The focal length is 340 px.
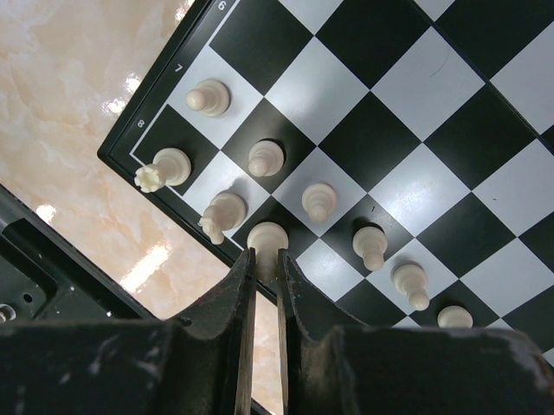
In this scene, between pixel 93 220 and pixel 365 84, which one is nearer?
pixel 365 84

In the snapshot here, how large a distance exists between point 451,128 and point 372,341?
133 millimetres

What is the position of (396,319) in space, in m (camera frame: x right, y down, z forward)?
(0.062, 0.057, 0.176)

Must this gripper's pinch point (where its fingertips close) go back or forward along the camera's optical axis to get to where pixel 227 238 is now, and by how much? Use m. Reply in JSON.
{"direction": "forward", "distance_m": 0.023}

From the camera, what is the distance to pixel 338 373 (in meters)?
0.039

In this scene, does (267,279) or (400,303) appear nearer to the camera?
(267,279)

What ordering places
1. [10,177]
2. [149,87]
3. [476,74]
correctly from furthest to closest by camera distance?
[10,177] → [149,87] → [476,74]

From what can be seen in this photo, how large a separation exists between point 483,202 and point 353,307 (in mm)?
80

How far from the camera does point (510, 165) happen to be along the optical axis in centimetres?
14.2

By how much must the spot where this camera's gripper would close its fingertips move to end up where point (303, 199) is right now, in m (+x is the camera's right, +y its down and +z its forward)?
(0.016, -0.025, 0.007)

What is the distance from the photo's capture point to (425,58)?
0.436 ft

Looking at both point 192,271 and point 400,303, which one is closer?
point 400,303

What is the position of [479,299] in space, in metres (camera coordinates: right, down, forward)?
(0.100, 0.044, 0.166)

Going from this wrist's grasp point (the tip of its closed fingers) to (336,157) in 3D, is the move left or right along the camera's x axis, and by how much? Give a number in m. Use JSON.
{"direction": "right", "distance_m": 0.030}

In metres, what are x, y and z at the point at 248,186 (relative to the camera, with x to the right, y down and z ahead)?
(-0.013, -0.011, 0.162)

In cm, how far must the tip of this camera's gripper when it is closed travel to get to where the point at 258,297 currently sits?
6.2

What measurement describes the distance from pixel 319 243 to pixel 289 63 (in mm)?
83

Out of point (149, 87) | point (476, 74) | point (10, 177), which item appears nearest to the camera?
point (476, 74)

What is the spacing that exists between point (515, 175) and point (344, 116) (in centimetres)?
7.8

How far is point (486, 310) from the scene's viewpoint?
167 mm

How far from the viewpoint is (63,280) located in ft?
0.713

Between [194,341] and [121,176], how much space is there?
5.95 inches

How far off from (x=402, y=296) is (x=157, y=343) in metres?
0.160

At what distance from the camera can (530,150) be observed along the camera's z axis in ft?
0.456

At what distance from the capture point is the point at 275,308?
0.661ft

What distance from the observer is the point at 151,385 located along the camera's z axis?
0.030 metres

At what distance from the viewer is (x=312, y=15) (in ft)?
0.437
